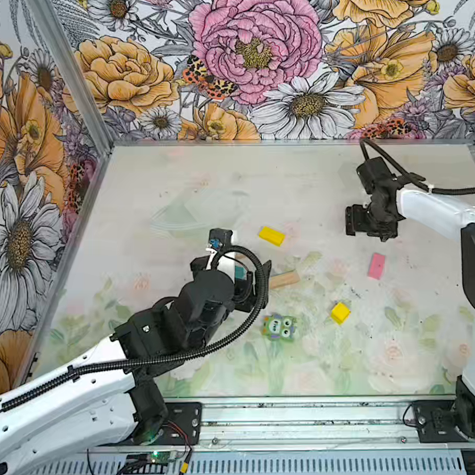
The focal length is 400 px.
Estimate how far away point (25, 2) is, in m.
0.886
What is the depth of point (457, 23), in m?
0.982
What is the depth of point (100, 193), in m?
1.124
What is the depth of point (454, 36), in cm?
100.5
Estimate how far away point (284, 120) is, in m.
1.210
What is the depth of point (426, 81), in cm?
111.2
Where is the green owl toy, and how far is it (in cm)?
(276, 326), 86.0 cm
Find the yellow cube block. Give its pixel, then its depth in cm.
(340, 312), 87.6 cm
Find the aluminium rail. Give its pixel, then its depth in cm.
(227, 423), 76.9 cm
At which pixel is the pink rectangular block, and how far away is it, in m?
(375, 268), 0.964 m
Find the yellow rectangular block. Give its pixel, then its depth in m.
(274, 236), 1.021 m
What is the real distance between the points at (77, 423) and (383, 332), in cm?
59.9
